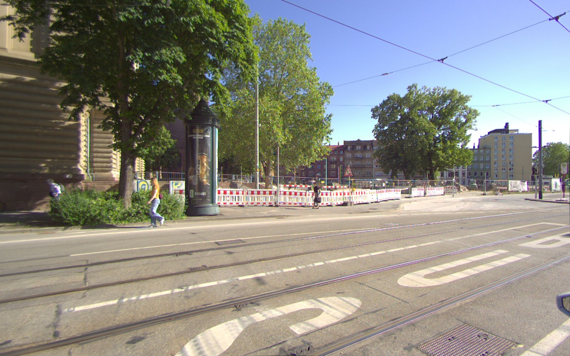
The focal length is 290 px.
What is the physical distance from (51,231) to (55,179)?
7075mm

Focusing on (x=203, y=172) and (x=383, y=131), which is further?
(x=383, y=131)

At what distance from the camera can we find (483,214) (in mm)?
13100

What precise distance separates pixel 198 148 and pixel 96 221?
15.7 ft

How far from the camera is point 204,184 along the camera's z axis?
13341 mm

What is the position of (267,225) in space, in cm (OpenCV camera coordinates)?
(-65, 149, 996)

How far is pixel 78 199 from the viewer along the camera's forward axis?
10.3m

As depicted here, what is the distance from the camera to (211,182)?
44.2ft

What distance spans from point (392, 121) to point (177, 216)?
56279 mm

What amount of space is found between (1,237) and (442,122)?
6382 cm

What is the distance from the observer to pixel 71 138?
1500 cm

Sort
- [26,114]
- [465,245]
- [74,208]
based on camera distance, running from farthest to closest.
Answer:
[26,114] → [74,208] → [465,245]

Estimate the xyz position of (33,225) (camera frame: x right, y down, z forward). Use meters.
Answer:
(-8.25, 1.41, 9.49)

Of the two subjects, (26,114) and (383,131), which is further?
(383,131)

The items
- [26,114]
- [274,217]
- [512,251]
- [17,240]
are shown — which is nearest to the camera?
[512,251]

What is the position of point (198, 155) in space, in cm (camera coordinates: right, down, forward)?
(-400, -106, 1316)

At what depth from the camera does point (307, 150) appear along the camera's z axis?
123 ft

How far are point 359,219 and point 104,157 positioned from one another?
70.4 feet

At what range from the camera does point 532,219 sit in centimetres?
1151

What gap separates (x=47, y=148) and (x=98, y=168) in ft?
30.9

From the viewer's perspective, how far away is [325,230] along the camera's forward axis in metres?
8.94

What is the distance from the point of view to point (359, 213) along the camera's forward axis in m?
14.1

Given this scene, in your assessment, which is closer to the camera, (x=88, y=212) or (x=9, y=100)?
(x=88, y=212)
